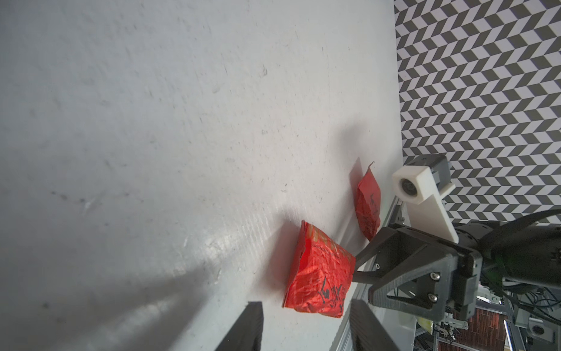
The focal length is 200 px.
Question: Say how far the surface at x=272, y=210 is from the surface at x=326, y=135.
(A) 10.1 cm
(B) 14.5 cm
Answer: A

Question: Identify the one closer to the camera: the surface at x=222, y=214 or the surface at x=326, y=135.
(A) the surface at x=222, y=214
(B) the surface at x=326, y=135
Answer: A

Question: How far apart, point to point, are the surface at x=222, y=214 and the surface at x=399, y=53?
(A) 64.7 cm
(B) 186.7 cm
(C) 109.9 cm
Answer: A

Question: Could you estimate how far the surface at x=299, y=252 is from the camera?
(A) 14.4 cm
(B) 9.5 cm
Answer: A

Question: Answer this for the image: the surface at x=288, y=103 closer to the camera than the surface at x=399, y=53?
(A) Yes
(B) No
Answer: A

Question: The surface at x=272, y=210 is how far from the camera?
(A) 13.9 cm
(B) 66.3 cm
(C) 30.4 cm
(D) 144.9 cm
Answer: A

Question: How far would I have to move to get from the surface at x=429, y=146 to the surface at x=299, y=252 in a straight line?
(A) 29.4 cm
(B) 61.1 cm
(C) 14.1 cm
(D) 127.1 cm
Answer: B

